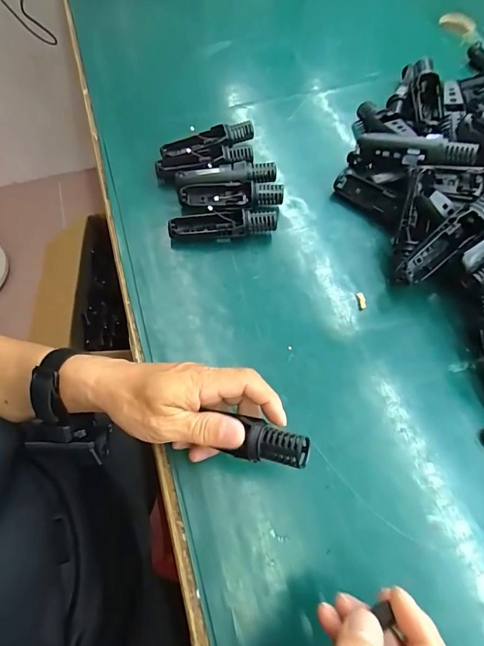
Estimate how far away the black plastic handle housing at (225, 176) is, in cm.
47.4
